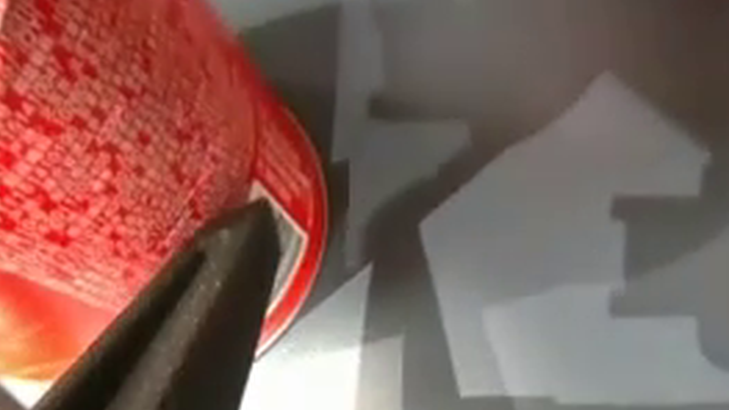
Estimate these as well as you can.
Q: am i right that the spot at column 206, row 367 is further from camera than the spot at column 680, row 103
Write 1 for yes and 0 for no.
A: 0
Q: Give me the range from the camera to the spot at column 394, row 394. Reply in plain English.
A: The spot at column 394, row 394 appears at a camera distance of 7.3 inches.
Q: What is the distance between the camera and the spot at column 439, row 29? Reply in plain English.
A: Measured from the camera, the spot at column 439, row 29 is 8.3 inches away.
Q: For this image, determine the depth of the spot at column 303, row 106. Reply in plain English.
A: Looking through the camera, the spot at column 303, row 106 is about 8.2 inches away.
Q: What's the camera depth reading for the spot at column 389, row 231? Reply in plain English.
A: From where the picture was taken, the spot at column 389, row 231 is about 7.8 inches away.
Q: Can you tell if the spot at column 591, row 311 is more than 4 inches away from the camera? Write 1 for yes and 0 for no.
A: 1
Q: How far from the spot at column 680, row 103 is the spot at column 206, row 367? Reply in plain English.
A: The distance from the spot at column 206, row 367 to the spot at column 680, row 103 is 5.3 inches.
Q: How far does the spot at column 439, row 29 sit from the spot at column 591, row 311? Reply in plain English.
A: The Euclidean distance from the spot at column 591, row 311 to the spot at column 439, row 29 measures 2.9 inches.
